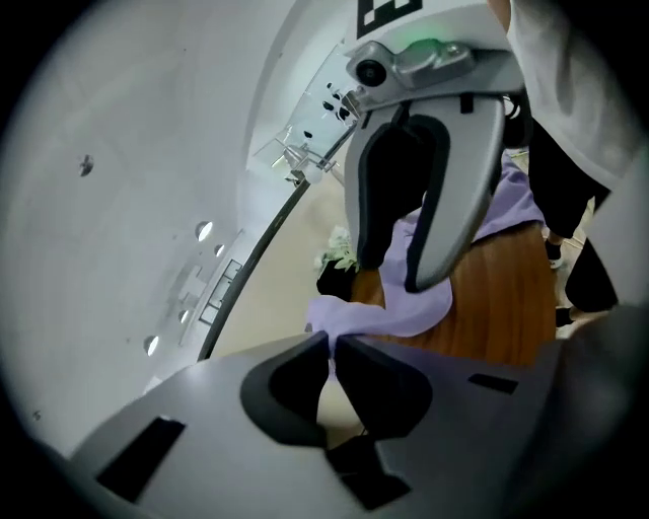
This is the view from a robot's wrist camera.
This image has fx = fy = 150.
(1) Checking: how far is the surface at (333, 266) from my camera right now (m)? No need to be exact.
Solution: 0.42 m
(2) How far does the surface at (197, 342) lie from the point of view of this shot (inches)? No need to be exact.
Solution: 155 in
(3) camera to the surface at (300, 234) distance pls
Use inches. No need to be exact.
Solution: 22 in
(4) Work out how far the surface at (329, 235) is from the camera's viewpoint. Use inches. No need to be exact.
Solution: 24 in
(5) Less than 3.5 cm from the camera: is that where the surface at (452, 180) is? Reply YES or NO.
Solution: NO
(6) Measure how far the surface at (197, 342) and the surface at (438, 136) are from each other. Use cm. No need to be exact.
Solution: 676 cm
